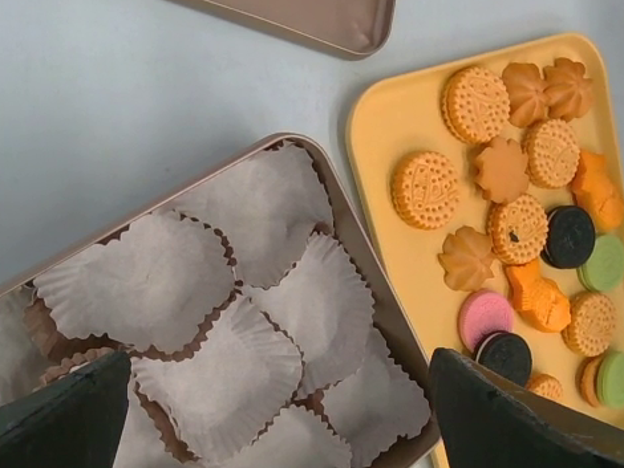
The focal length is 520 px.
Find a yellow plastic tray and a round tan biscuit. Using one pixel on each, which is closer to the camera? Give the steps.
Yellow plastic tray: at (396, 119), depth ≈ 31.6 cm
Round tan biscuit: at (552, 150), depth ≈ 35.4 cm
Compare the depths: 31.6 < 35.4
Answer: yellow plastic tray
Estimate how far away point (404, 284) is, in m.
0.328
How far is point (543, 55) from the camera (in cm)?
35.6
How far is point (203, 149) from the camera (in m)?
0.274
